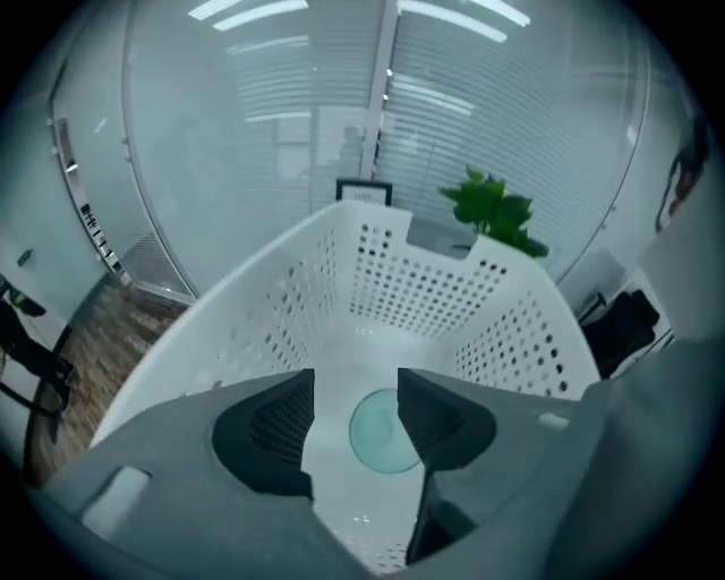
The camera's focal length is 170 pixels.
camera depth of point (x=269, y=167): 0.432 m.
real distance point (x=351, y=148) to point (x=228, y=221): 0.548 m.
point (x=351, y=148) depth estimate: 0.396 m.
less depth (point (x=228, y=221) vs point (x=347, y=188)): Point (x=347, y=188).
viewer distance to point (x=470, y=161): 0.389 m.
